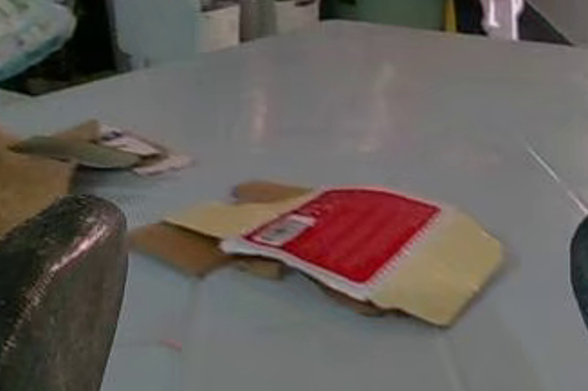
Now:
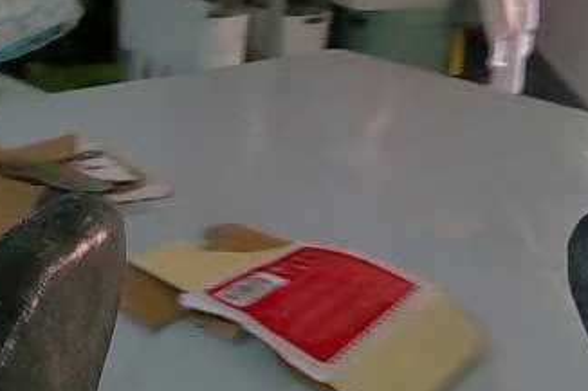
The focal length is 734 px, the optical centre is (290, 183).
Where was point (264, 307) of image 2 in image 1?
[299, 243]
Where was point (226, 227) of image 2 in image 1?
[251, 184]
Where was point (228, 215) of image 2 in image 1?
[251, 174]
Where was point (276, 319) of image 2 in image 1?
[312, 252]
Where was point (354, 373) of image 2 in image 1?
[391, 290]
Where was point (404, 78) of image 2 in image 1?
[402, 38]
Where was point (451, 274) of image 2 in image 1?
[471, 201]
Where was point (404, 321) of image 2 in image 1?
[432, 240]
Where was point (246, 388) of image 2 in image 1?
[292, 314]
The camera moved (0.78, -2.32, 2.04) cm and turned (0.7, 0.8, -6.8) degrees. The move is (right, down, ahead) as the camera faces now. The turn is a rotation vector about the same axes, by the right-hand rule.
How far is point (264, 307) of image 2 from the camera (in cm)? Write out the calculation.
Same point in image 1: (299, 243)
Lens distortion: small
With the camera's turn undone = (299, 243) rotated by (-0.7, -0.8, 6.8) degrees = (281, 252)
Parallax in y = 252 - 307 = -55 px
Pixels from centre = 252 - 183 = 69 px
Depth = (focal length * move down - pixels from centre * move ahead) / parallax = (734 * (-2.32) - 69 * 2.04) / (-55) = (-1702.88 - 140.76) / (-55) = -1843.64 / (-55) = 33.5 cm
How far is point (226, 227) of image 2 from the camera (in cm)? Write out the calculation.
Same point in image 1: (251, 184)
Lens distortion: small
With the camera's turn undone = (251, 184) rotated by (-0.7, -0.8, 6.8) degrees = (240, 188)
Parallax in y = 188 - 227 = -39 px
Pixels from centre = 188 - 183 = 5 px
Depth = (focal length * move down - pixels from centre * move ahead) / parallax = (734 * (-2.32) - 5 * 2.04) / (-39) = (-1702.88 - 10.2) / (-39) = -1713.08 / (-39) = 43.9 cm
